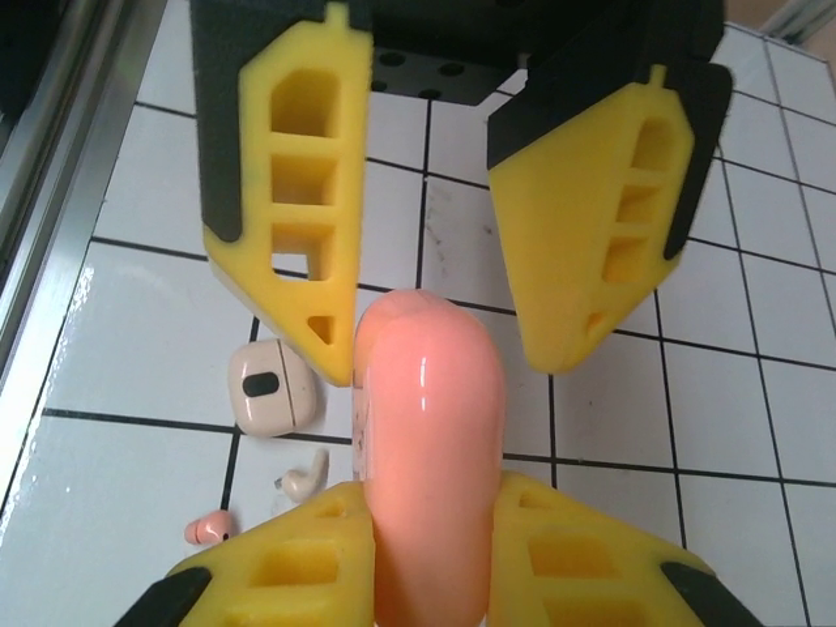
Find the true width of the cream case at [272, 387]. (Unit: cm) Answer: That'd be about 4.5cm.
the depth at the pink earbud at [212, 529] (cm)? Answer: Depth: 25.7cm.
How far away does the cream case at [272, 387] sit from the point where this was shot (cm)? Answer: Depth: 27.6cm.
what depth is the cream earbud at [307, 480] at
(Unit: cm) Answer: It's about 28.6cm away.
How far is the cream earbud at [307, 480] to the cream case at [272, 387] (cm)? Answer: roughly 5.6cm
